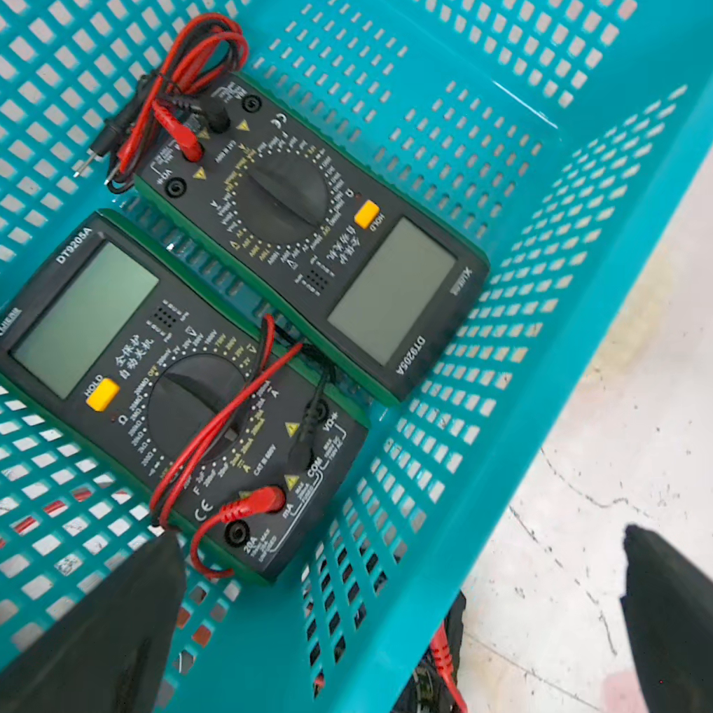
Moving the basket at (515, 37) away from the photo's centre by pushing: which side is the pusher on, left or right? Left
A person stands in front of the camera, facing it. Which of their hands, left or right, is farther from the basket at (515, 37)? Right
